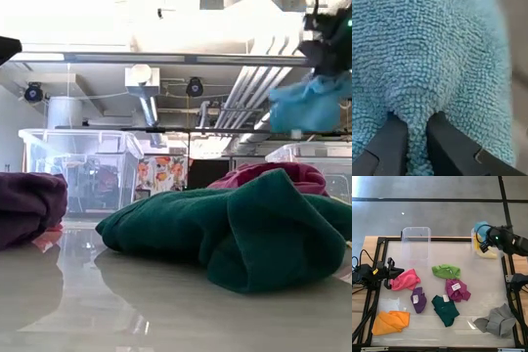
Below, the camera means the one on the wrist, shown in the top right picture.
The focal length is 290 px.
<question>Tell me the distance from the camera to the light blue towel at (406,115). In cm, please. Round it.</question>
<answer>10</answer>
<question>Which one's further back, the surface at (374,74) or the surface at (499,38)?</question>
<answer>surface at (499,38)</answer>
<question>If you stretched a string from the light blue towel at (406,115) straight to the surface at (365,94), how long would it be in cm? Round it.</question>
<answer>2</answer>
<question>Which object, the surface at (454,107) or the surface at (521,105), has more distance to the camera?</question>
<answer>surface at (521,105)</answer>
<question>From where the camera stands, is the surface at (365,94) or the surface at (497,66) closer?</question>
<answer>surface at (365,94)</answer>
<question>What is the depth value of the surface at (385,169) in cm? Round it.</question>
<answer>6</answer>
